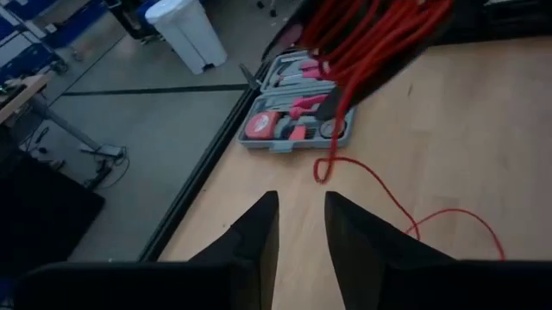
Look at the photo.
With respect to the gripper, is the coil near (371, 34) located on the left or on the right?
right
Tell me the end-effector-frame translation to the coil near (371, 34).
2.2 cm right / 6.2 cm up / 0.7 cm forward
